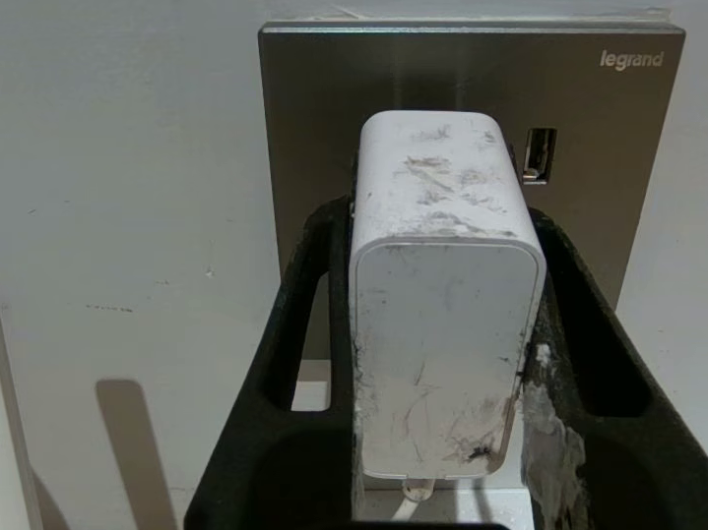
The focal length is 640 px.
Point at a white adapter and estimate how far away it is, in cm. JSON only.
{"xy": [446, 261], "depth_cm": 9.7}
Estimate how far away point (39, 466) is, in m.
0.205
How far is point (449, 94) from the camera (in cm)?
13.1
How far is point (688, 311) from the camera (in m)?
0.172
